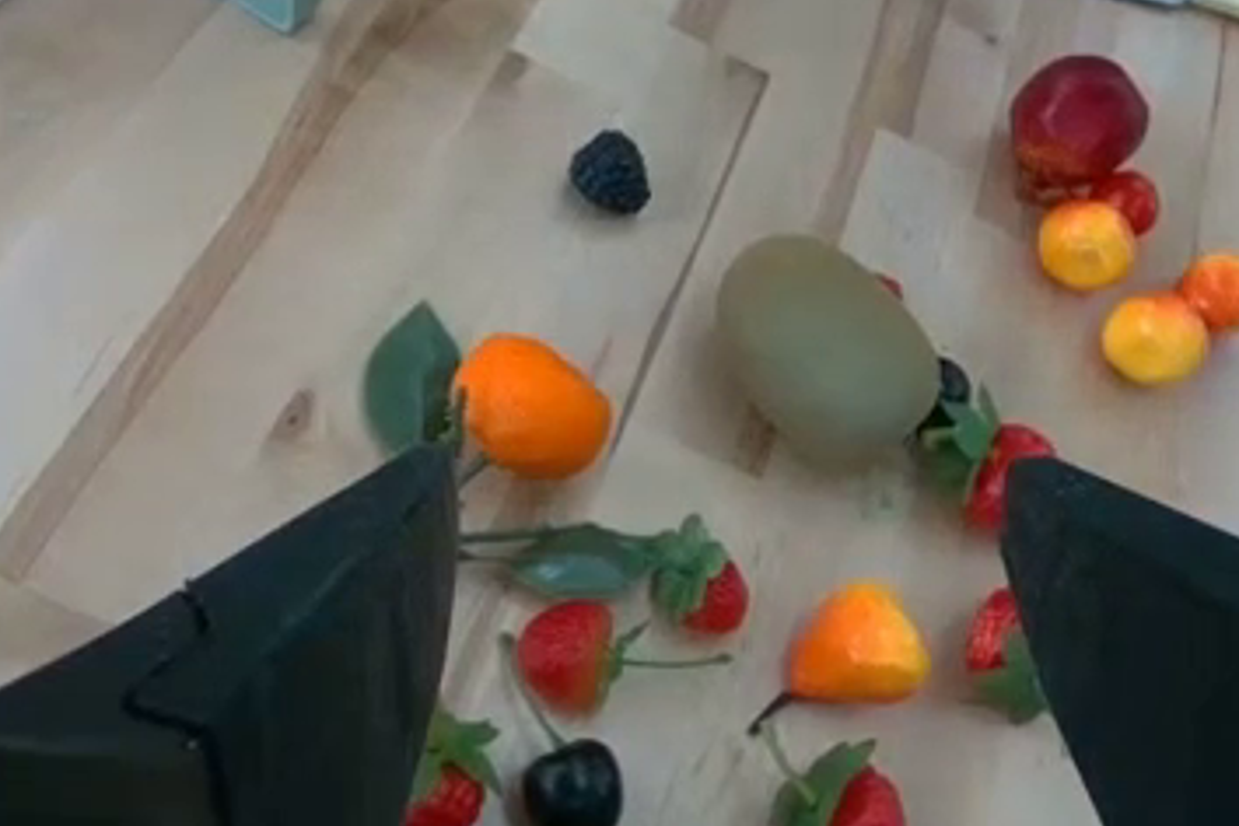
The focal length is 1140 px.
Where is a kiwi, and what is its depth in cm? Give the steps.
Pixel: (827, 348)
Edges: (735, 263), (908, 436)
Size in the image = √((908 - 735)² + (436 - 263)²) = 245 px
Real size ≈ 7.1 cm
Depth = focal length · real size / size in the image = 1140 · 7.1 / 245 = 33.0 cm
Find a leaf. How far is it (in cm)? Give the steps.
Pixel: (418, 355)
Edges: (371, 424), (453, 343)
Size in the image = √((453 - 371)² + (424 - 343)²) = 115 px
Real size ≈ 3.2 cm
Depth = focal length · real size / size in the image = 1140 · 3.2 / 115 = 31.7 cm
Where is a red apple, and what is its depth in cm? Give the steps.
Pixel: (1079, 103)
Edges: (1079, 57), (1079, 190)
Size in the image = 190 - 57 = 133 px
Real size ≈ 4.8 cm
Depth = focal length · real size / size in the image = 1140 · 4.8 / 133 = 41.1 cm
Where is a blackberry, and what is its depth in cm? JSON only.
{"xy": [603, 166], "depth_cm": 35.7}
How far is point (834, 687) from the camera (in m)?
0.29
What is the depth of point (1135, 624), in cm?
8.4
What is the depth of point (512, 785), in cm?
27.3
